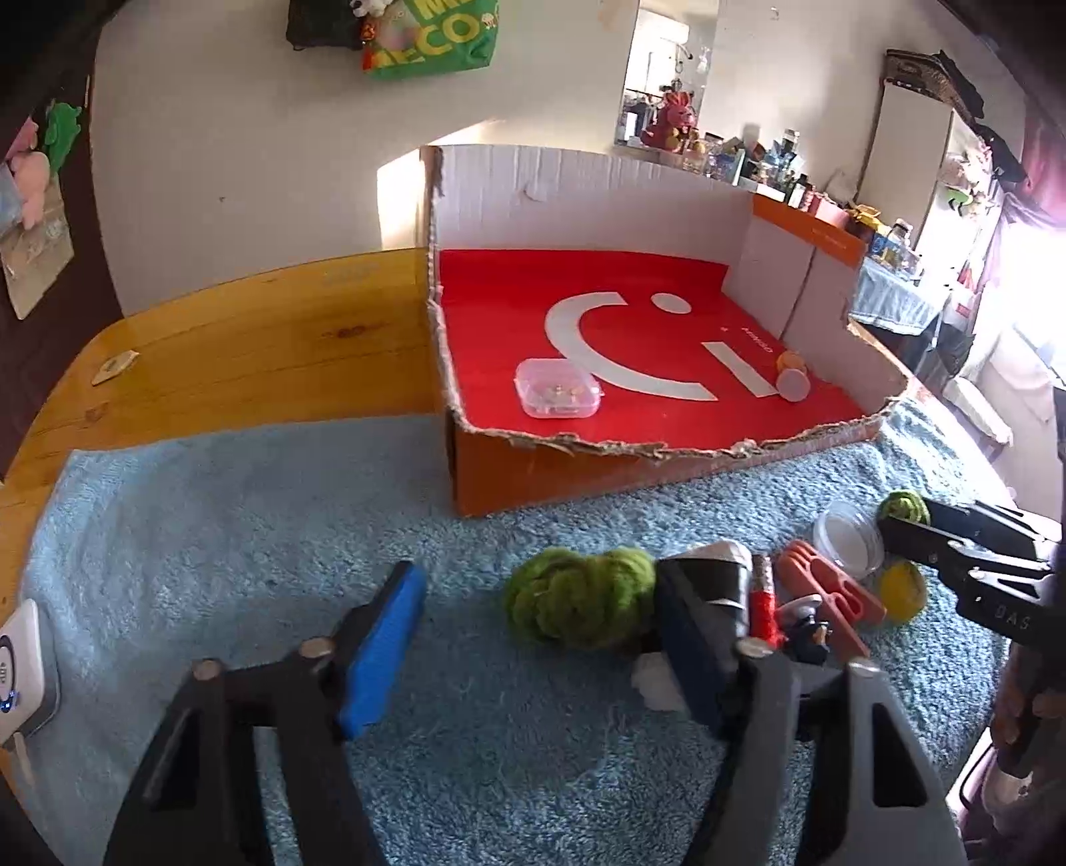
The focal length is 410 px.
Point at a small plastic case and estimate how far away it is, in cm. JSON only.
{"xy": [557, 398], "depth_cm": 17.5}
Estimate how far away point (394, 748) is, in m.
0.091
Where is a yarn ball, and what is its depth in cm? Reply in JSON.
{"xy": [579, 603], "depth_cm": 10.5}
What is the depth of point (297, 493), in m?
0.146
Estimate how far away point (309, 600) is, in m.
0.118
